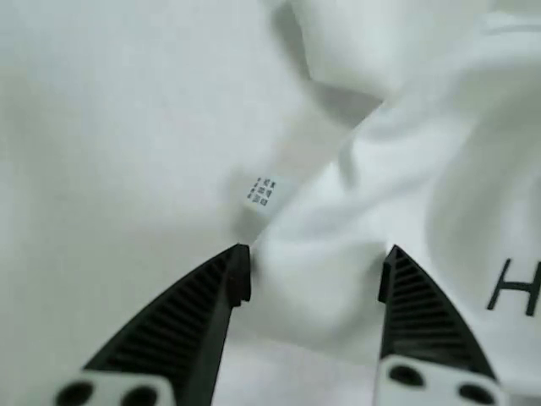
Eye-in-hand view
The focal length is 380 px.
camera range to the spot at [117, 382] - 0.073 metres
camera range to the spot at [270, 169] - 0.152 metres
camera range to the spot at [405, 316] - 0.095 metres
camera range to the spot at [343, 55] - 0.149 metres
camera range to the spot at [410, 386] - 0.075 metres
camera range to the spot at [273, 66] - 0.153 metres
